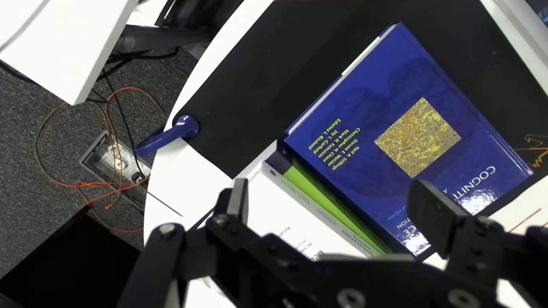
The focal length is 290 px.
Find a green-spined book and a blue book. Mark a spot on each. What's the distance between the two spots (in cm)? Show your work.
Green-spined book: at (327, 207), depth ~ 38.8 cm
Blue book: at (372, 107), depth ~ 34.5 cm
Gap across the image ~ 13.3 cm
Depth gap = 38.8 - 34.5 = 4.3 cm
Straight-line distance = sqrt(gap across the image**2 + depth gap**2) = sqrt(13.3**2 + 4.3**2) = 14.0 cm
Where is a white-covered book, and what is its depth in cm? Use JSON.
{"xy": [274, 209], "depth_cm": 34.8}
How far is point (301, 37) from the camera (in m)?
0.353
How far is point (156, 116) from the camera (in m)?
1.159
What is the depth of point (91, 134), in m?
1.202
